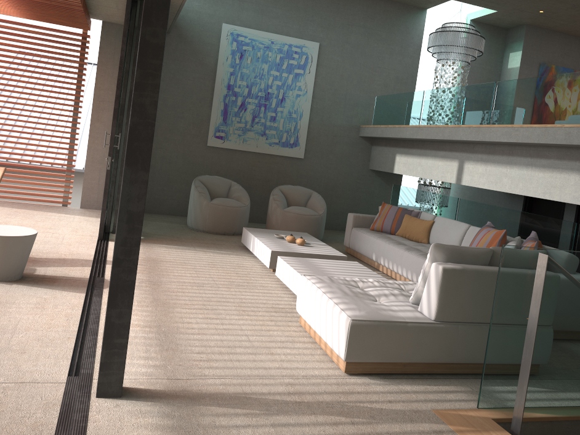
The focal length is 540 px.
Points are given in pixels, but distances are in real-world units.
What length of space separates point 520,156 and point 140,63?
5008mm

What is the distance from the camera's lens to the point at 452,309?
11.8 ft

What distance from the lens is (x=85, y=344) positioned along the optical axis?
341 centimetres

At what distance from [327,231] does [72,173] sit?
5.66 meters

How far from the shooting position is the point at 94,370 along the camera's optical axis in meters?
3.09

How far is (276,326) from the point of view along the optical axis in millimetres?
4242

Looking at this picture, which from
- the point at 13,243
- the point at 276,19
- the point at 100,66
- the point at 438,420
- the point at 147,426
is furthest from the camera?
the point at 276,19

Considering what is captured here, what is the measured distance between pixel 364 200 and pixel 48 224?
5.45 m

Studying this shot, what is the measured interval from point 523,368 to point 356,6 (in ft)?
25.8

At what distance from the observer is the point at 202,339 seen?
3.77 meters

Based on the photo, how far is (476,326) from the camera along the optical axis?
3.69 m

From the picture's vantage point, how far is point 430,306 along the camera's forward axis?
362 centimetres

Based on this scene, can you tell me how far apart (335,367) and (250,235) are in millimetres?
3434

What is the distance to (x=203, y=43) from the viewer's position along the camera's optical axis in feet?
28.9

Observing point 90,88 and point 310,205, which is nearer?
point 310,205

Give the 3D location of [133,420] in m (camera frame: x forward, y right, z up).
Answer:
(2.63, -0.73, -0.95)

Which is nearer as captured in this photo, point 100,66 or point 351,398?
point 351,398

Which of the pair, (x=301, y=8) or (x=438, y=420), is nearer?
(x=438, y=420)

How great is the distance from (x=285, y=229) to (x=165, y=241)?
197cm

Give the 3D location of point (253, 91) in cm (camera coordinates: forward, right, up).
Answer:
(915, -62, 214)

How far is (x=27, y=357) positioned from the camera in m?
3.18

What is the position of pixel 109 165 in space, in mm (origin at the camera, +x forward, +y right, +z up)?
(6320, -2102, 611)

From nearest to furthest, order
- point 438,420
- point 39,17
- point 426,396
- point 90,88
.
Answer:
point 438,420, point 426,396, point 39,17, point 90,88
